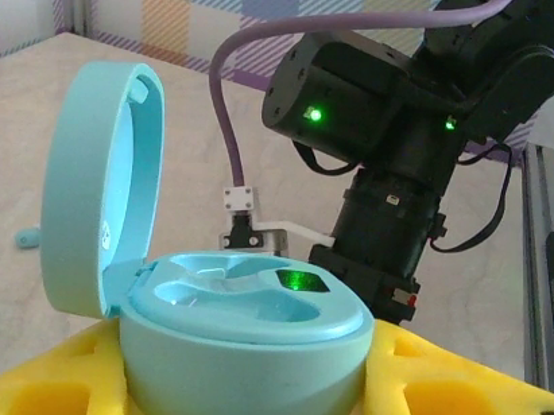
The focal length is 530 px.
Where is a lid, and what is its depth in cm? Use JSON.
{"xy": [96, 182], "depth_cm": 7.0}
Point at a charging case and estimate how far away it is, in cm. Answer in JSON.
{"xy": [245, 350], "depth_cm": 6.6}
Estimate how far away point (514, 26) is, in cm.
26.9
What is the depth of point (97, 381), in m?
0.07
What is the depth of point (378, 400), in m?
0.07
